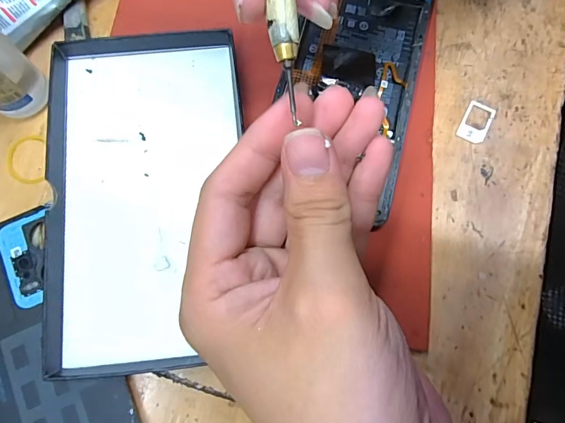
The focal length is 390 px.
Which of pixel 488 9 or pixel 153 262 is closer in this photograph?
pixel 153 262

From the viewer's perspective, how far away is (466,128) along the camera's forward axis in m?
0.239

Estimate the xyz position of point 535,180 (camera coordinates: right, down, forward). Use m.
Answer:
(0.143, -0.018, 0.235)

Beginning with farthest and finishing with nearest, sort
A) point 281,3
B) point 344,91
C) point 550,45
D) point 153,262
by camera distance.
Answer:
point 550,45 > point 153,262 > point 344,91 > point 281,3

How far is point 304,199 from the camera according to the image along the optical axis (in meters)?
0.135

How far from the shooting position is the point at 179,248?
0.206 metres

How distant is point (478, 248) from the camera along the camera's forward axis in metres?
0.226

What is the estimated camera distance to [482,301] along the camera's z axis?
221mm

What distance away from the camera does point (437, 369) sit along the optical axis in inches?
8.35

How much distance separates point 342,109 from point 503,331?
0.153m

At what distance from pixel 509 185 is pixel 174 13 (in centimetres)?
22.8

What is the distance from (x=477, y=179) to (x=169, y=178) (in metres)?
0.175

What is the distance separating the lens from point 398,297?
0.212m

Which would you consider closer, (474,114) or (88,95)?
(88,95)

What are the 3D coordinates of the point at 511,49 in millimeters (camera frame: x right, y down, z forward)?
(143, -102, 253)

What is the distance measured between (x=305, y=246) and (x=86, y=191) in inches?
5.59

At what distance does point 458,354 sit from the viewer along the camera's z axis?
0.704 feet

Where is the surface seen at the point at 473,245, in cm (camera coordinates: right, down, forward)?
(10.4, 1.8, 22.6)

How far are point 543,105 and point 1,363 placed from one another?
331 mm

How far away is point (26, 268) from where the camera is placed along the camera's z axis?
20.1 cm

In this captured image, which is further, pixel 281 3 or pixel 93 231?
pixel 93 231

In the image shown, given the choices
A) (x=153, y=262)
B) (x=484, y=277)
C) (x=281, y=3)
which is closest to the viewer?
(x=281, y=3)

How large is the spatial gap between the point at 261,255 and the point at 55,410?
0.444 feet
